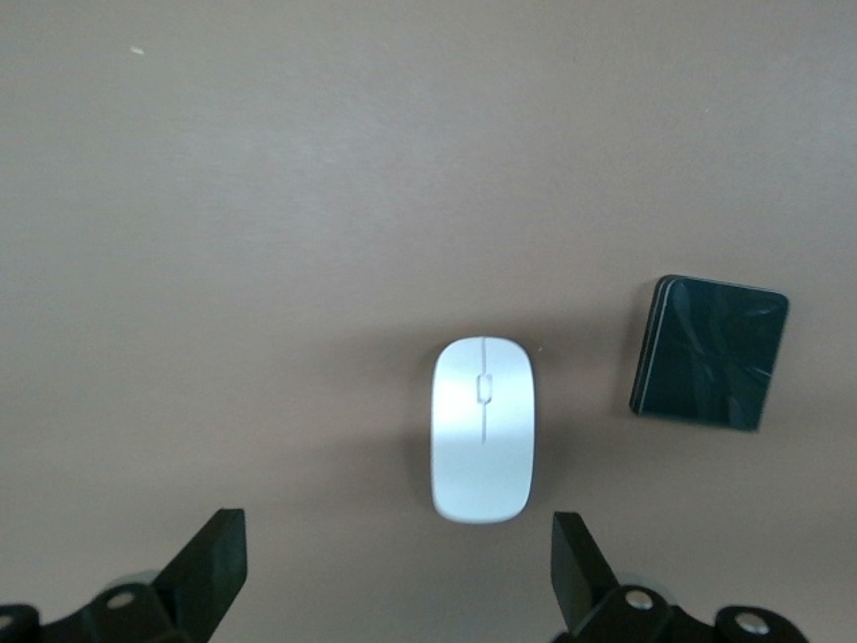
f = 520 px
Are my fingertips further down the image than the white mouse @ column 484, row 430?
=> yes
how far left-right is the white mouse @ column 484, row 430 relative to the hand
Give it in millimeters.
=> right by 39 mm
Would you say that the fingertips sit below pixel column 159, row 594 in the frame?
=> no
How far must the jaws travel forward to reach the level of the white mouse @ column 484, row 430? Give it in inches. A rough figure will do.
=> 5 in
